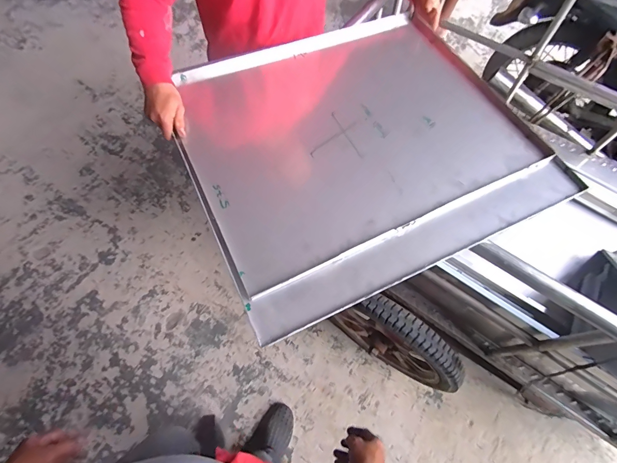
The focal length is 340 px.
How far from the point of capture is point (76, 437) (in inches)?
21.98

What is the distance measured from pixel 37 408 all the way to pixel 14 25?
201.0 centimetres

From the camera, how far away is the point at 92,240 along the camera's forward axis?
1511 mm

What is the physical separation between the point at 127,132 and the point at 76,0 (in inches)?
40.01

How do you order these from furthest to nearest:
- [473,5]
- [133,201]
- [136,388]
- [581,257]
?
[473,5] → [133,201] → [136,388] → [581,257]

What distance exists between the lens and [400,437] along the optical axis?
120.7 centimetres

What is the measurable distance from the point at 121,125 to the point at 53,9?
0.946 metres

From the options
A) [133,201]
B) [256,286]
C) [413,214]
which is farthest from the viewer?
[133,201]

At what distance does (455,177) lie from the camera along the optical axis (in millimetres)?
750

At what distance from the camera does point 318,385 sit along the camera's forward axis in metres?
1.295

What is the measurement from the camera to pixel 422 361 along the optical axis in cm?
103.0

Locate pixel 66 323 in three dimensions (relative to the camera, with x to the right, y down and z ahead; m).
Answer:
(-0.976, 0.371, 1.362)

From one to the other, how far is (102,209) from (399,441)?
1.592 m

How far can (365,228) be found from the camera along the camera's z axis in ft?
2.207

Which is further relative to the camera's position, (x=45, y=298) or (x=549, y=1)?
(x=45, y=298)

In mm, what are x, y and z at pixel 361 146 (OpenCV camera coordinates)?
(117, -188, 752)

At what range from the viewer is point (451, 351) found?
917 millimetres

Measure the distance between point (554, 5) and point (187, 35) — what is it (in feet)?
5.738

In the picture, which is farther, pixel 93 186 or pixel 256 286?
pixel 93 186

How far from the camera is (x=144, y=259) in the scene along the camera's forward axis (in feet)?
4.891

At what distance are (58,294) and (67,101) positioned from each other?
3.294 ft

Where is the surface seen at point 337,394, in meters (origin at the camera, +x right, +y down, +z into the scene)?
(0.113, 0.630, 1.279)

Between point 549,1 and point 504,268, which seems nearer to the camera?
point 504,268
